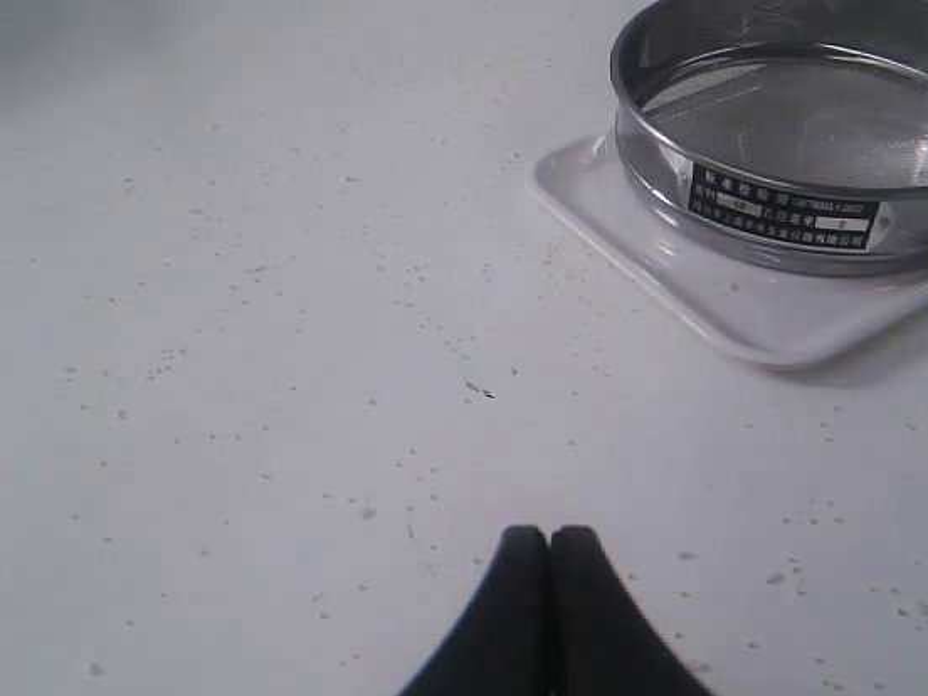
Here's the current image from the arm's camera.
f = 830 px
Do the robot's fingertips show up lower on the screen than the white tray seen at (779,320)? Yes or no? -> Yes
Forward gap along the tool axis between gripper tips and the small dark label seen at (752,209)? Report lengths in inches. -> ~9.4 inches
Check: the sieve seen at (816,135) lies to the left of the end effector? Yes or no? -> No
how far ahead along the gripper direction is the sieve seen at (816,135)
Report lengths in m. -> ~0.340 meters
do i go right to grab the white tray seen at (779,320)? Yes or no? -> Yes
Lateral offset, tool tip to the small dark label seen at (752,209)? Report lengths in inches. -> Right by 3.4 inches
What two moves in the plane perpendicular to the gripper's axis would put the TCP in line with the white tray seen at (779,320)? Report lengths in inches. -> Right by 3.9 inches, down by 1.2 inches
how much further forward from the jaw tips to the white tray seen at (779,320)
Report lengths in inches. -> ~8.9 inches
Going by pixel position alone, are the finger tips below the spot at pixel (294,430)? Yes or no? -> Yes
